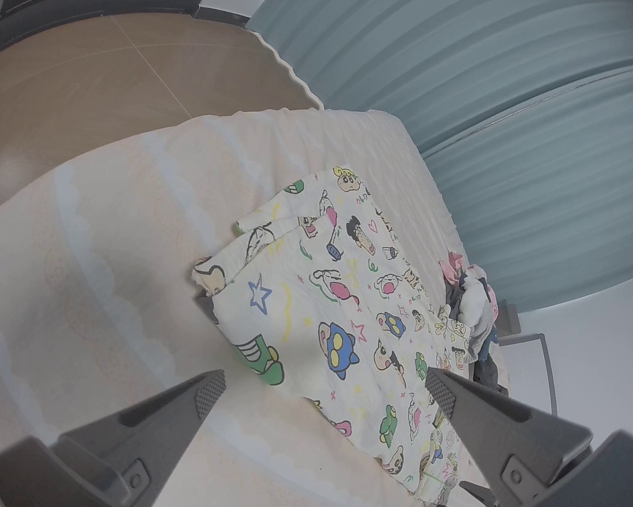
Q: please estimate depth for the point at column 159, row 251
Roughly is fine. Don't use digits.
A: Five inches
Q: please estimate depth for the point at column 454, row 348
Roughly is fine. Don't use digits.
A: Seventeen inches
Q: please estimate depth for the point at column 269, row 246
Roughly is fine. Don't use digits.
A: Six inches
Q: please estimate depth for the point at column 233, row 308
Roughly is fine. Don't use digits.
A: Five inches
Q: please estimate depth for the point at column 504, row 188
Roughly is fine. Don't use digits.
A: Forty-two inches
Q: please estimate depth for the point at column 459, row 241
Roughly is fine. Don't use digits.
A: Forty-two inches
